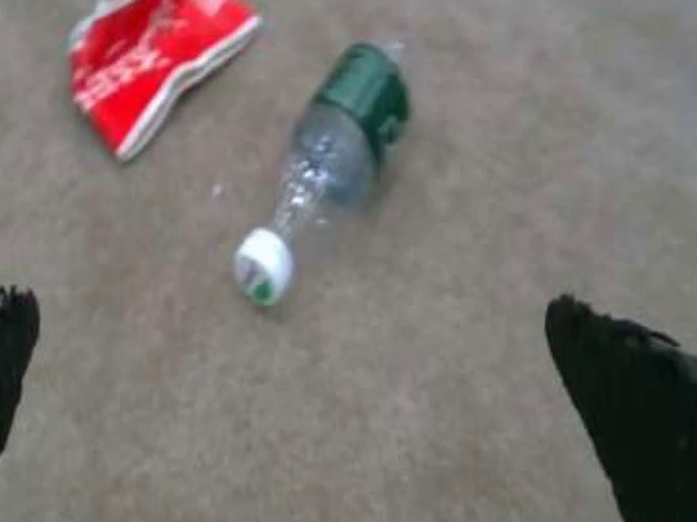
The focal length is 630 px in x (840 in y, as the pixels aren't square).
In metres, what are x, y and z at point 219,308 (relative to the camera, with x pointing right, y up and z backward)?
(-0.079, -0.022, -0.379)

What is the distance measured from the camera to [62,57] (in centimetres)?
47.0

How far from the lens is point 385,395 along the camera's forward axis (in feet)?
1.212

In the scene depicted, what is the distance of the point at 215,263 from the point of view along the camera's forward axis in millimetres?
395

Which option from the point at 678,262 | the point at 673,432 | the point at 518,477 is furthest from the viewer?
the point at 678,262

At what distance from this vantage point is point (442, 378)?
0.383 metres

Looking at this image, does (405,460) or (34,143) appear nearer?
(405,460)

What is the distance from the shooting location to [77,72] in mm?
429

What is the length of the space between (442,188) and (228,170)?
15.2 centimetres

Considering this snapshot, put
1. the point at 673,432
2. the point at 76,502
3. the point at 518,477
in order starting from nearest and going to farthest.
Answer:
the point at 673,432, the point at 76,502, the point at 518,477

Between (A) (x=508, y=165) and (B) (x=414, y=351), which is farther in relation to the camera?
(A) (x=508, y=165)

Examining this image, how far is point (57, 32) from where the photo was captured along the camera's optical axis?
48.3 centimetres

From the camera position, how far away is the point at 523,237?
45.7 cm

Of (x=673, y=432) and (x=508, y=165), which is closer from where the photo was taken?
(x=673, y=432)

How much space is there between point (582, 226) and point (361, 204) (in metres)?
0.160

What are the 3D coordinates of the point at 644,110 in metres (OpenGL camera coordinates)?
(0.233, 0.089, -0.555)

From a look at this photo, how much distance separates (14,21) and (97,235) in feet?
0.639

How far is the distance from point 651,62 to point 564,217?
18.9 cm

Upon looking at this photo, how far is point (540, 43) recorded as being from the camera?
0.581m

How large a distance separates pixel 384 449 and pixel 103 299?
7.06 inches

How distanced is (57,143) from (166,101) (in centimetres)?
8.1

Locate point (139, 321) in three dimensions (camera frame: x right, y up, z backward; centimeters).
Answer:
(-12.5, -2.7, -36.2)

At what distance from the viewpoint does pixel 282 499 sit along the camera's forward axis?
0.324 metres
